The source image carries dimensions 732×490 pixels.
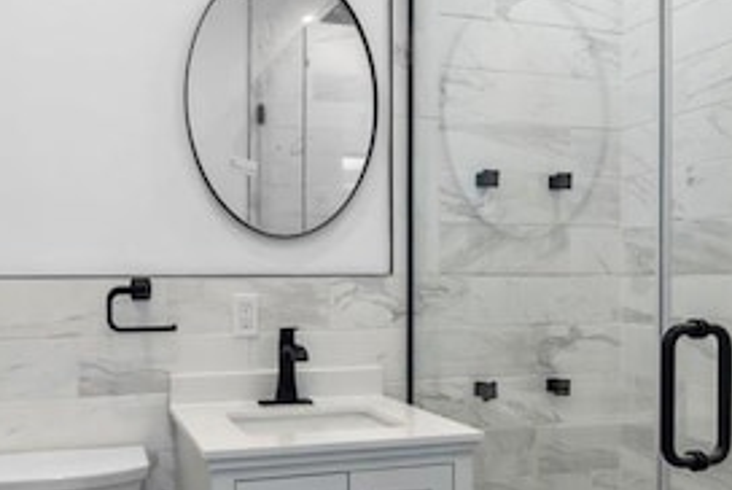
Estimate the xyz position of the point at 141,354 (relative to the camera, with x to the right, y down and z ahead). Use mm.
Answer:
(-583, 281, 1615)

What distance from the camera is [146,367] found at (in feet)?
5.31

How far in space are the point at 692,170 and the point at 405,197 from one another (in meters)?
0.69

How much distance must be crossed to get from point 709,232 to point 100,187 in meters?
1.40

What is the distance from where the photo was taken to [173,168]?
1.70 meters

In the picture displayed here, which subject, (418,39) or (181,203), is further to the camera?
(418,39)

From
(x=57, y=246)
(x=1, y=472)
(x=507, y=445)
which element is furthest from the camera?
(x=507, y=445)

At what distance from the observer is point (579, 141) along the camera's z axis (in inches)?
75.0

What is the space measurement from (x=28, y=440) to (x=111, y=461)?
0.24 m

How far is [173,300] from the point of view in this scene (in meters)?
1.66

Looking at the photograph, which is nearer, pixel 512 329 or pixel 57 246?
pixel 57 246

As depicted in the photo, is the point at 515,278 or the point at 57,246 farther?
the point at 515,278

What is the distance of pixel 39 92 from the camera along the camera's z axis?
1562mm

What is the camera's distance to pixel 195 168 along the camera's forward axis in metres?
1.72

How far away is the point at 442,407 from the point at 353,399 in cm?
24

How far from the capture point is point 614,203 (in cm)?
180

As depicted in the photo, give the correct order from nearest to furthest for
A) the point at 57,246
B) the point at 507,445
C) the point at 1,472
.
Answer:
the point at 1,472, the point at 57,246, the point at 507,445

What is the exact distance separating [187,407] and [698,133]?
1326 mm

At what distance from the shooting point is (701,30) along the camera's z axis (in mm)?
1743

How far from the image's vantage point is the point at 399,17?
204cm

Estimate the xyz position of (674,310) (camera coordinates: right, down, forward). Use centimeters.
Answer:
(59, 14, 151)

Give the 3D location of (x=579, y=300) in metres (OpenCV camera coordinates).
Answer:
(0.52, 0.15, 1.87)

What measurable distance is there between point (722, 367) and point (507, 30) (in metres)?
1.02
